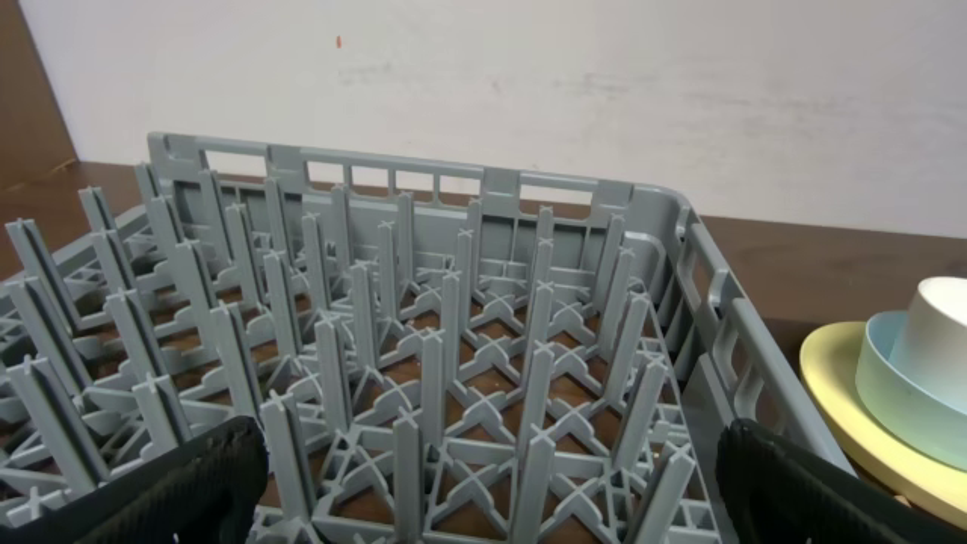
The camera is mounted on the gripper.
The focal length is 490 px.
**Question:** How far is the fingertip position from the round yellow plate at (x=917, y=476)? Give it in centimeters. Roughly is fine. Leave out the unit.
**Answer:** 33

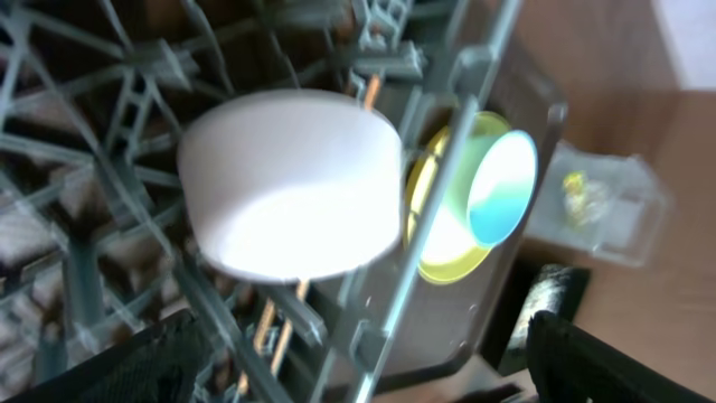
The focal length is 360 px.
**Question:** How far is the fingertip position from the white bowl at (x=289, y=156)? Give it in centimeters. Roughly is fine. Leave out the unit.
**Answer:** 8

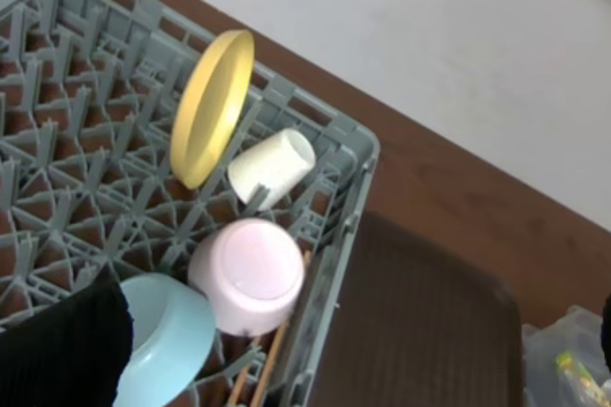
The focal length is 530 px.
**Question:** How far is the fingertip position from the light blue bowl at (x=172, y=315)? Give it in centimeters. Roughly is fine. Leave out the unit.
**Answer:** 39

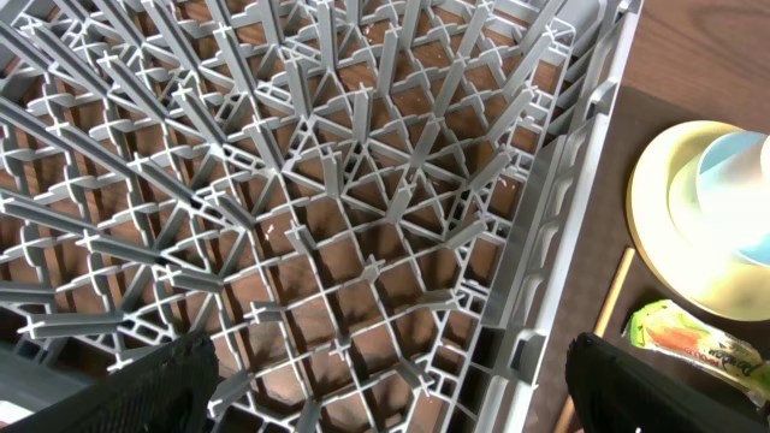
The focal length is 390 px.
**Question:** How far is the fingertip position from the round yellow plate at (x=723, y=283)? Give it in centimeters. Roughly is fine. Leave out the unit.
**Answer:** 40

